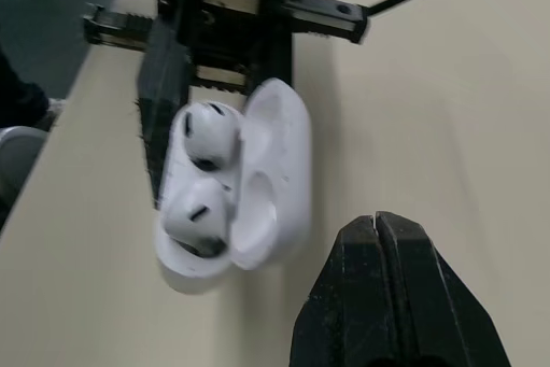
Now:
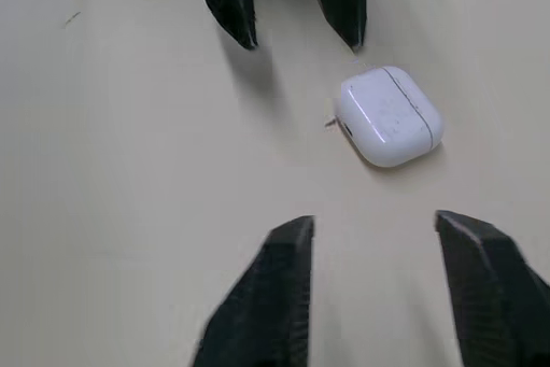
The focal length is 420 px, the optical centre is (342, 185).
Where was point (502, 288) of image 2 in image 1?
on the gripper
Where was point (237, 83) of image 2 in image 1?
hidden
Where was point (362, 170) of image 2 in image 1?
hidden
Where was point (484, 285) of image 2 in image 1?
on the gripper
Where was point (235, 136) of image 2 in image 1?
hidden
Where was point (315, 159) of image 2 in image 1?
hidden
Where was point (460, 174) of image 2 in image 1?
hidden
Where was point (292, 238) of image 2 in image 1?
on the gripper
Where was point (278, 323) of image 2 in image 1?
on the gripper
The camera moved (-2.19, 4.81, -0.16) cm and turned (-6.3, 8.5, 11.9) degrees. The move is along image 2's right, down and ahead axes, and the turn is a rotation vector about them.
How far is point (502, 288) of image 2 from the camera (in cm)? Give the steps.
Same point in image 1: it moves with the camera, so can't triangulate
Estimated depth ≈ 6.7 cm
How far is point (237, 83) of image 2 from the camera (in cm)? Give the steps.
Same point in image 1: hidden, so can't triangulate
Estimated depth ≈ 22.4 cm
